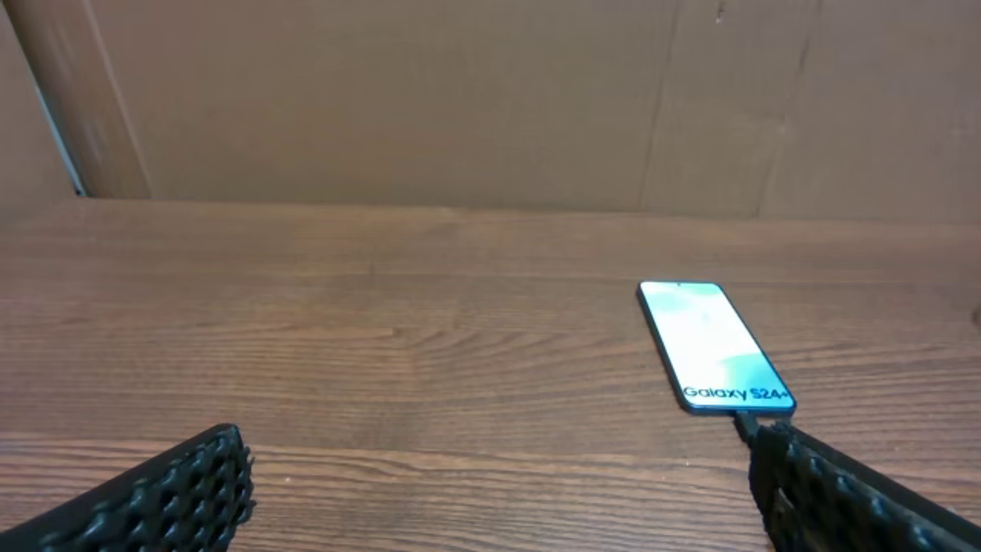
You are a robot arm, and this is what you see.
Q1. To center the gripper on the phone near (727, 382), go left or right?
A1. right

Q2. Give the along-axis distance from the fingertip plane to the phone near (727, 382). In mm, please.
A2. 207

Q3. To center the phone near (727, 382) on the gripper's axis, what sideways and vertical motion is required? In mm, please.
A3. right: 164, down: 145

